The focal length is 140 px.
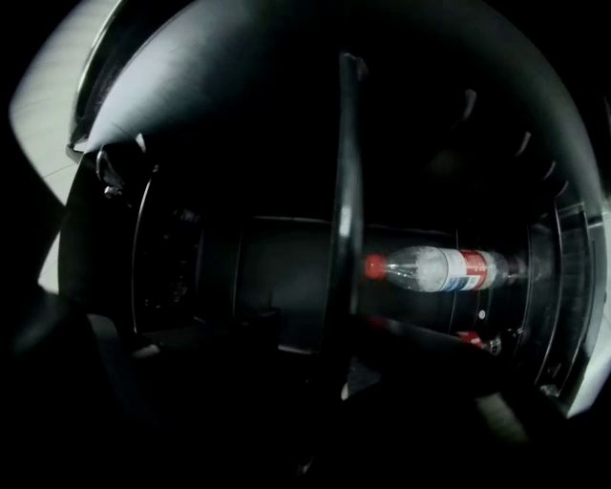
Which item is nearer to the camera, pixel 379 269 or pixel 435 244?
pixel 379 269

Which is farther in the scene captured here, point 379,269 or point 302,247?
point 302,247

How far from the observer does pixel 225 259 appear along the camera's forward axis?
11.82 inches

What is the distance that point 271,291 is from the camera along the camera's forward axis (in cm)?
27.9

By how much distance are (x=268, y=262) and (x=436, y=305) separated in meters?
0.382

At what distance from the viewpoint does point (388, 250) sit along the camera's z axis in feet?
0.894

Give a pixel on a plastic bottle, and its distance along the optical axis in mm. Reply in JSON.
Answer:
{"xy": [440, 268], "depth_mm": 148}

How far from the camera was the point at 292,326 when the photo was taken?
0.264 metres

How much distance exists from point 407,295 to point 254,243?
1.119ft

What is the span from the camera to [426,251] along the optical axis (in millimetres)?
160

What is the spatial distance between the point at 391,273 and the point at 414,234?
0.177 m

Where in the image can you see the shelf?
(346, 172)

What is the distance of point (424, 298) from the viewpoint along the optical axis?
0.248m

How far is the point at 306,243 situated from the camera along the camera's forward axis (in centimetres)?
28.4

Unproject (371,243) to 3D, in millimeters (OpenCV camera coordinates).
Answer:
(127, 5, 278)

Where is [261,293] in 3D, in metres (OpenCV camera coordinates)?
(-0.100, 0.110, 0.281)

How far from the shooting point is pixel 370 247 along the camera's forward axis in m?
0.276
